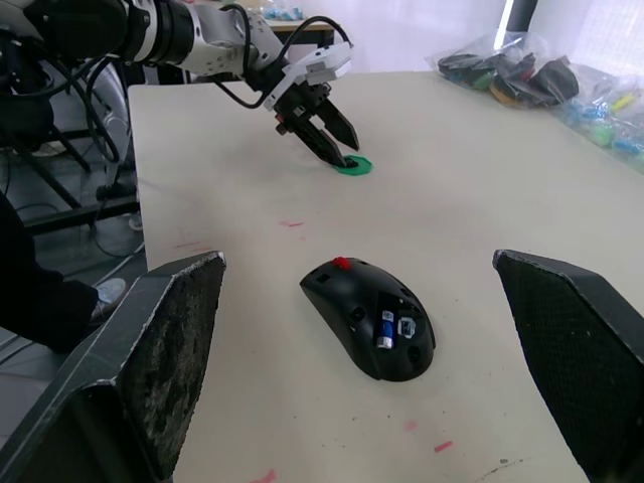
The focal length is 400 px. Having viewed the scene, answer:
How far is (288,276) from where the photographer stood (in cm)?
31.5

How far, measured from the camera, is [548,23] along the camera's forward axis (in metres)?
0.863

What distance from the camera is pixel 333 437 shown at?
209 millimetres

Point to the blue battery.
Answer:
(387, 328)

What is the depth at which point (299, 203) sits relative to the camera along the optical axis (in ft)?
1.314

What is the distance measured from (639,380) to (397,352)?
187 millimetres

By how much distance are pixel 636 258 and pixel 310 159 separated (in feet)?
1.135

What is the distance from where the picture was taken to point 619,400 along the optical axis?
0.200ft

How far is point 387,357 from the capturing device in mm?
237

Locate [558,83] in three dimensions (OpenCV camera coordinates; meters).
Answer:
(0.413, -0.269, 0.670)

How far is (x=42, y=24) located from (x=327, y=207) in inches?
10.75

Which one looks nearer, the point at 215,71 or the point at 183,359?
the point at 183,359

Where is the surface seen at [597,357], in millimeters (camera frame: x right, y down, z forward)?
(47, 20, 65)

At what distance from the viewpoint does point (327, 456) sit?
201 millimetres

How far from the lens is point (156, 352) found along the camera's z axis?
64 millimetres

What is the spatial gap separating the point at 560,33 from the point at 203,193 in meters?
0.873

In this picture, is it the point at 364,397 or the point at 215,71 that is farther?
the point at 215,71

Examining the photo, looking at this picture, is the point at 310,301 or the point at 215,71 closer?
the point at 310,301
